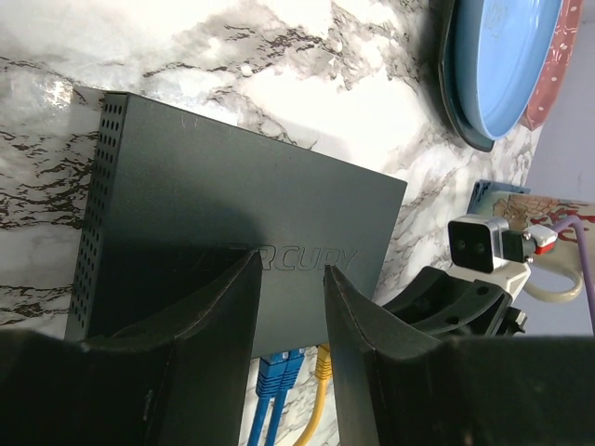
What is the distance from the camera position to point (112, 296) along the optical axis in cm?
11.6

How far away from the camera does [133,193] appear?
11.2 centimetres

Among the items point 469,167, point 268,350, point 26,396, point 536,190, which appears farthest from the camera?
point 536,190

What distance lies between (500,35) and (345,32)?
0.209 meters

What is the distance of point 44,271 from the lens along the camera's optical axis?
0.123 meters

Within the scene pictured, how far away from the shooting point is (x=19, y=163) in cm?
11.0

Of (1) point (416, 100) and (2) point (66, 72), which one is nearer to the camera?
(2) point (66, 72)

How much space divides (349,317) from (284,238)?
76mm

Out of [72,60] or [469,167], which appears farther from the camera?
[469,167]

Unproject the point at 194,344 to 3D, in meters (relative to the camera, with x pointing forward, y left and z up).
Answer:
(0.076, 0.022, -0.024)

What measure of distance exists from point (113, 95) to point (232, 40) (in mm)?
60

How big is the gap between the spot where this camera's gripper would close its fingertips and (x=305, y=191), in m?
0.038

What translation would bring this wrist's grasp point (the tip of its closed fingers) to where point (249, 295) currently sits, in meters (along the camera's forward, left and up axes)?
(-0.006, 0.013, -0.008)

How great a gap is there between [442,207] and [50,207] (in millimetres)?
348

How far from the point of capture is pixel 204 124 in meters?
0.121

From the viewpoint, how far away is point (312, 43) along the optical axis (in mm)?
183

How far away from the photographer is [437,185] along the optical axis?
351mm

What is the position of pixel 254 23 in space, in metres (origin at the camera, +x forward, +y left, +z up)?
(0.155, 0.020, 0.087)

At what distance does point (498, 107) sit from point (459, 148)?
2.05 inches

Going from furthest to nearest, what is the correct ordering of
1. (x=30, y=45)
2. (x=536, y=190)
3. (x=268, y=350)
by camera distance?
(x=536, y=190) > (x=268, y=350) > (x=30, y=45)

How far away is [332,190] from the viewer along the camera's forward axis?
17.3cm

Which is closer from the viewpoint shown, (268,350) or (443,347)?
(443,347)

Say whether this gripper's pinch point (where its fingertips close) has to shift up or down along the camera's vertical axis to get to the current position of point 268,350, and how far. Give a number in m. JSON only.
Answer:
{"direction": "down", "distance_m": 0.041}

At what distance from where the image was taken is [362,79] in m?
0.219

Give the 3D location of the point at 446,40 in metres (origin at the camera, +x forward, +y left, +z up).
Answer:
(0.238, -0.097, 0.123)

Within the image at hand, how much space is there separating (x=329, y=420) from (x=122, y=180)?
0.297m

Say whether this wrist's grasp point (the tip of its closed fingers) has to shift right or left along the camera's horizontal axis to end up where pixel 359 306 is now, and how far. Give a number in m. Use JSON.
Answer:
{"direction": "right", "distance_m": 0.022}
